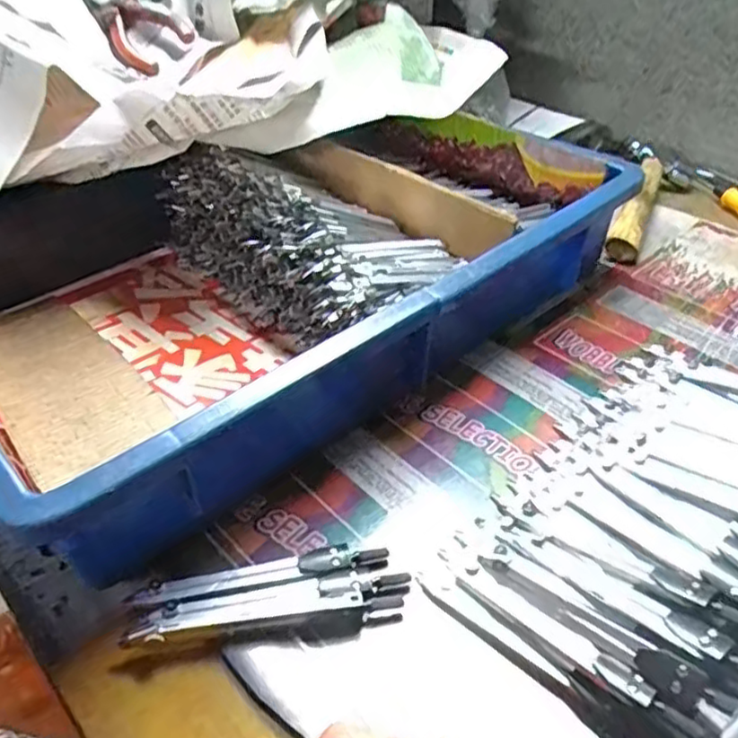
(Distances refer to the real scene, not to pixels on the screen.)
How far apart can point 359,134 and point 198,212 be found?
13.2 cm

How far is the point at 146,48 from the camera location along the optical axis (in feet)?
1.797

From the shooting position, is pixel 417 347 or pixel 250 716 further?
pixel 417 347

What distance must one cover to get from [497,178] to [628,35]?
0.676ft

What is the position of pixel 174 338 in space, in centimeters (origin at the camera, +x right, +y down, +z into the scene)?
(-12.9, -2.1, 44.9)

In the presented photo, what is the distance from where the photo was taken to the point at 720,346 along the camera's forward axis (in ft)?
1.396

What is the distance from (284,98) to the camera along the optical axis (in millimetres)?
449

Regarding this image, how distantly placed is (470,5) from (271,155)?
0.834 ft

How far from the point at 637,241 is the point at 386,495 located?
11.52 inches

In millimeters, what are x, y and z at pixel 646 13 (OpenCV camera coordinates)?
(238, -305, 578)

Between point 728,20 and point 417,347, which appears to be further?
point 728,20

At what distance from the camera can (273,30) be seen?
539 millimetres

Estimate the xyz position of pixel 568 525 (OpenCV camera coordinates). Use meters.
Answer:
(0.092, 0.072, 0.310)

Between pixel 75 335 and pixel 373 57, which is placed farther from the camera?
pixel 373 57

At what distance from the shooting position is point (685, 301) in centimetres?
46.3

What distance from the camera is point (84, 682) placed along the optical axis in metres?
0.275

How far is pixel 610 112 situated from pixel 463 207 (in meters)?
0.310

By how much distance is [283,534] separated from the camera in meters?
0.327

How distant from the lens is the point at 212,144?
45.8 cm

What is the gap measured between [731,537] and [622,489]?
0.050m

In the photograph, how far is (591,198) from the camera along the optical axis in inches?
16.37

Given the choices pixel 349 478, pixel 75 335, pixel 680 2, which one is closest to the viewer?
pixel 349 478

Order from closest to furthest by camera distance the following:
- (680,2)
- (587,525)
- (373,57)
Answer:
(587,525)
(373,57)
(680,2)
